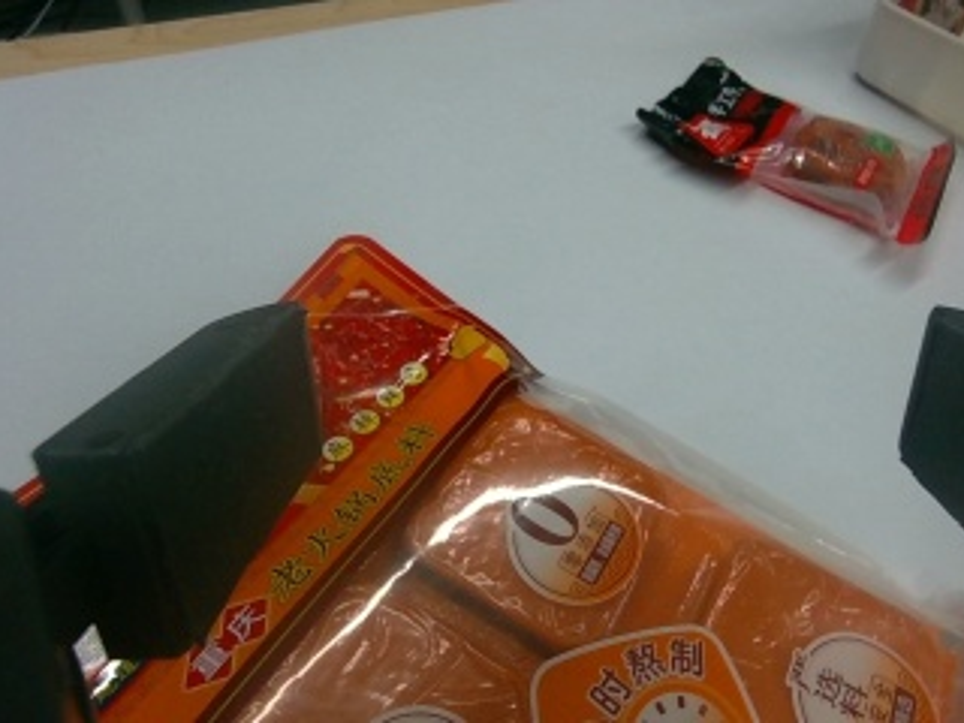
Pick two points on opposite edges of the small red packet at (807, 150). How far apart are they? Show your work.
Physical size: about 14.9 cm
Endpoints: (663, 99), (938, 197)
Size in the image = sqrt((938 - 663)^2 + (197 - 99)^2) = 292 px
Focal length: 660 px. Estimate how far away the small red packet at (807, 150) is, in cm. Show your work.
Distance = focal length * physical size / size in the image = 660 * 14.9 / 292 = 33.7 cm
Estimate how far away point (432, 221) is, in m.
0.273
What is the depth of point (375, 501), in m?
0.174
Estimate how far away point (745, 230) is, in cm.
30.4
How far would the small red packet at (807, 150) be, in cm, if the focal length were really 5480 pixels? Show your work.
Distance = focal length * physical size / size in the image = 5480 * 14.9 / 292 = 279.6 cm
